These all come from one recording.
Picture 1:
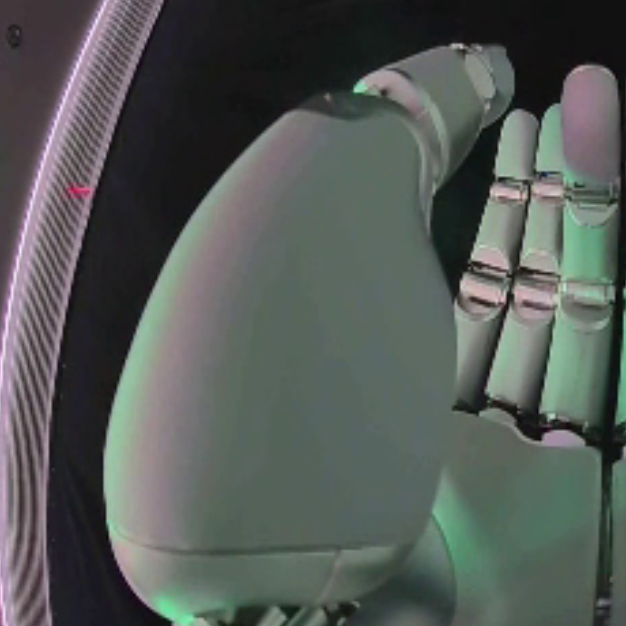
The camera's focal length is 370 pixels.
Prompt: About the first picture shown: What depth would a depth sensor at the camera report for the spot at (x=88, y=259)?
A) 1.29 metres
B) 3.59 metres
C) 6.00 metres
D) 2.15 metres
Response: A)

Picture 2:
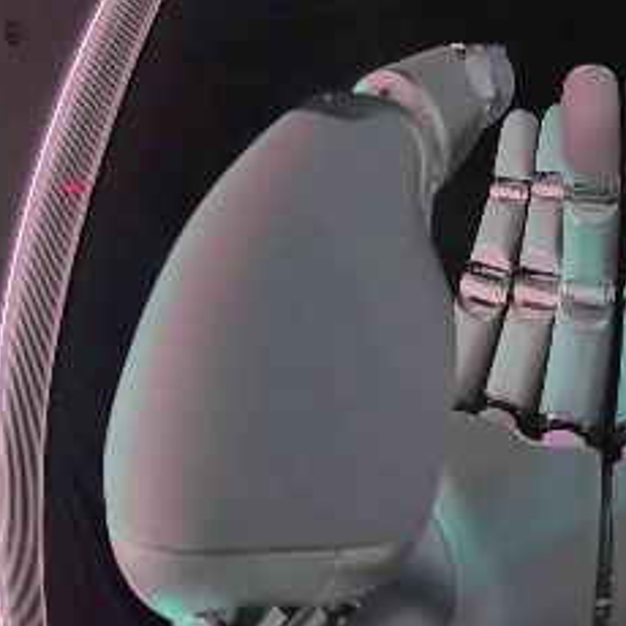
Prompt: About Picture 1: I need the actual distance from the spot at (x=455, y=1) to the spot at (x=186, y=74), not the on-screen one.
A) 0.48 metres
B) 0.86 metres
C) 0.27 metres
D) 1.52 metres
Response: B)

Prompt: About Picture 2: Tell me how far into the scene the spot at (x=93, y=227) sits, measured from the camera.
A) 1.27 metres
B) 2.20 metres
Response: A)

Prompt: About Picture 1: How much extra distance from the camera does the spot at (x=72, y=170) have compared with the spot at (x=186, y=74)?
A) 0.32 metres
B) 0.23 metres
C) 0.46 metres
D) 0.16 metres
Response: D)

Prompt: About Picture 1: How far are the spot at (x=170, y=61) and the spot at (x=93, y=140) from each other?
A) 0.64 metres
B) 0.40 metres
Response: B)

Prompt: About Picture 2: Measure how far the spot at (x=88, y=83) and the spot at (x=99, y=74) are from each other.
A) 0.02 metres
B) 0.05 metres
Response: B)

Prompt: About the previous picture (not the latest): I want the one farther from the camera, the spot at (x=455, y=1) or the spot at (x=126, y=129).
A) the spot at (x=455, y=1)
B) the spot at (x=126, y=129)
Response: B)

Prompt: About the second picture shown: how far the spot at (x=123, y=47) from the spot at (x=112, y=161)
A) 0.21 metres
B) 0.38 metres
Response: B)

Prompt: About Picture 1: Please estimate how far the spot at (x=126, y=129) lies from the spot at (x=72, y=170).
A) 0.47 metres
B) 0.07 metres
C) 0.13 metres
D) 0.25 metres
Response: D)

